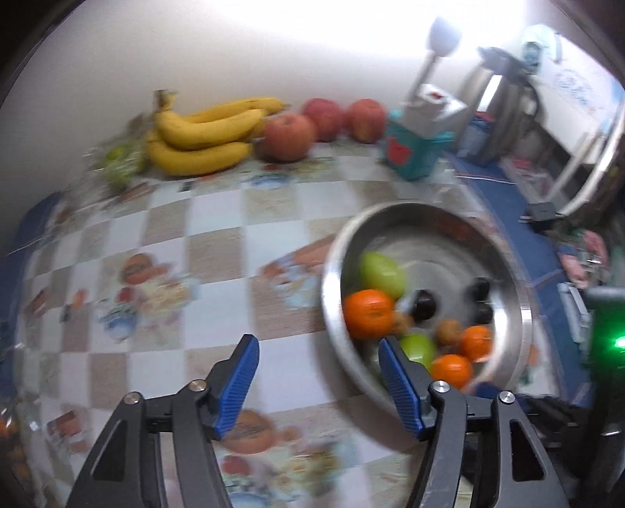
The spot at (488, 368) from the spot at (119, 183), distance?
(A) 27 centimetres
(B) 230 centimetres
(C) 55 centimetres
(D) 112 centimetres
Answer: C
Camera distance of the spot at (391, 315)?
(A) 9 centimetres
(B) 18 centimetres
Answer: B
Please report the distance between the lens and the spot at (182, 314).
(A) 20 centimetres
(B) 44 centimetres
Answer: A
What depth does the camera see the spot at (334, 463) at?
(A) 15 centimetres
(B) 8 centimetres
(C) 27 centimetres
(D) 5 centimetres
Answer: A
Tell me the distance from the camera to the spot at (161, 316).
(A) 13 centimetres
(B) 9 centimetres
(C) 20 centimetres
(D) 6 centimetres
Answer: C
